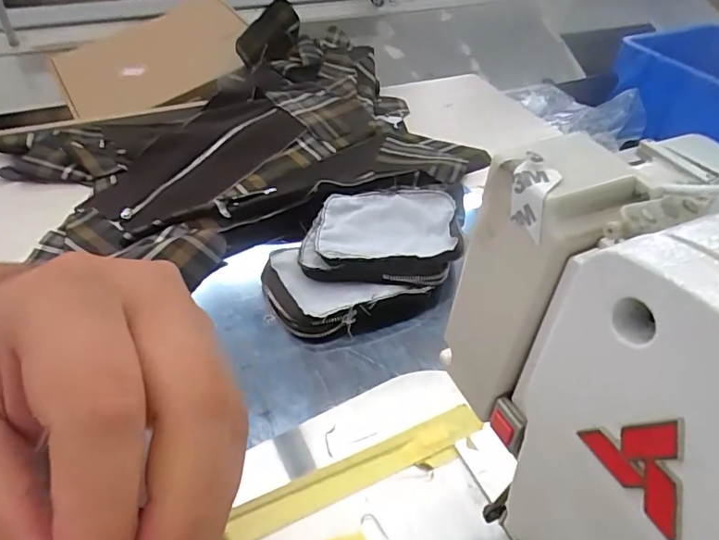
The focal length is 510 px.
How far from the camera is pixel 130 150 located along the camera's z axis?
0.632 meters

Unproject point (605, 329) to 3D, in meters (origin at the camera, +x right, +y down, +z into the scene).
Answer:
(0.075, 0.018, 0.156)

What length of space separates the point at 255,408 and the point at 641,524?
0.944ft

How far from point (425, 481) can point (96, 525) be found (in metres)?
0.275

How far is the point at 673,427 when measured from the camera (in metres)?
0.140

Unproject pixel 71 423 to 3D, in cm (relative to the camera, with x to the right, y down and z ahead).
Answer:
(-6.7, 3.6, 12.1)

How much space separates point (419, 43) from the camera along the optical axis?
1203 mm

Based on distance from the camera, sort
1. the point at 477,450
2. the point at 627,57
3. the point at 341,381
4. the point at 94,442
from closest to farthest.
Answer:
the point at 94,442 → the point at 477,450 → the point at 341,381 → the point at 627,57

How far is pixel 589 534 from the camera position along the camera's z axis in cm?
19.6

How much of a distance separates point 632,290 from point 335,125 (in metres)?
0.601

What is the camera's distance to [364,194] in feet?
1.796

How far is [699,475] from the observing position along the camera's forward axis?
0.448ft

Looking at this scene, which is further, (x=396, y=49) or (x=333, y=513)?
(x=396, y=49)

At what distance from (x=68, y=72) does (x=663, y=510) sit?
117.5 centimetres

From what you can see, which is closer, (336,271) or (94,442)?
(94,442)

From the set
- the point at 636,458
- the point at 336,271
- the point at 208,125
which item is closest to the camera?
the point at 636,458

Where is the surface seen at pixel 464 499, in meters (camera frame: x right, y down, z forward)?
(0.071, 0.155, 0.349)

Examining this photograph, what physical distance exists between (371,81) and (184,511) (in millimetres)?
794

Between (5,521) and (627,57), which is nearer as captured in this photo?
(5,521)

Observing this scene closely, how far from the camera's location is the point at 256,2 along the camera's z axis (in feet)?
3.529

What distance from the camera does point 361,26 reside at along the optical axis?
1176 mm

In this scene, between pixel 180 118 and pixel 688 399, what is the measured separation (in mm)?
691

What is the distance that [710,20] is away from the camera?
4.059 ft
